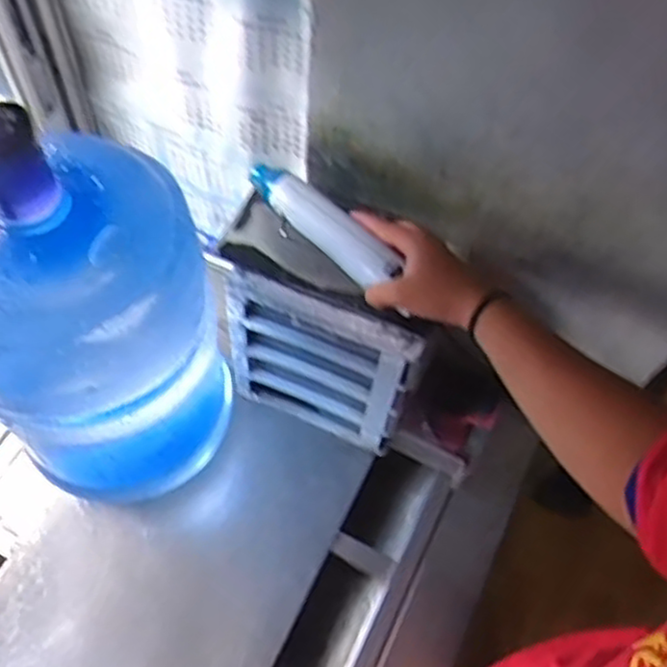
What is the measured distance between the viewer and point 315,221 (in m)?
0.73

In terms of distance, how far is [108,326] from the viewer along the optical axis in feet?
1.88

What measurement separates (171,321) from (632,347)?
535 millimetres

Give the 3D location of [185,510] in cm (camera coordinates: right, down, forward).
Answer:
(-18.6, 22.2, 89.8)

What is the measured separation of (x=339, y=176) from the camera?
0.80 m

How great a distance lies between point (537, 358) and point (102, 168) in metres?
0.41

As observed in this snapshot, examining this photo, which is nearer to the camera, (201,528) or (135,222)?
(135,222)

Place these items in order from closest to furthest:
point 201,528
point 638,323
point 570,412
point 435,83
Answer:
1. point 570,412
2. point 435,83
3. point 638,323
4. point 201,528

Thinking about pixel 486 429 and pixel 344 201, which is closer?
pixel 344 201

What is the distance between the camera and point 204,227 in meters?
1.10

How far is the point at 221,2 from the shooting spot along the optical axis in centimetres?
72.6

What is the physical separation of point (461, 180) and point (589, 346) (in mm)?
288

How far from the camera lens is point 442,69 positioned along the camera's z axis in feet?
2.09

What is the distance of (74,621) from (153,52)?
0.66 metres

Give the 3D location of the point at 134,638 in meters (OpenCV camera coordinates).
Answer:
(-0.226, 0.347, 0.809)

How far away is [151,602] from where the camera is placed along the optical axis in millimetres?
829

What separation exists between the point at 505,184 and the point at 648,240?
0.14m

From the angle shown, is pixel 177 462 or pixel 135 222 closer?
pixel 135 222

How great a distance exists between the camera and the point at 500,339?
608mm

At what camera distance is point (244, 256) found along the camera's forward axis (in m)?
0.77

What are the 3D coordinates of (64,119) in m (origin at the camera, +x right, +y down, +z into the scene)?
(-0.360, -0.285, 0.972)

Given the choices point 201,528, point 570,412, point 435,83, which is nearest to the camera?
point 570,412

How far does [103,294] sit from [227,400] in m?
0.40
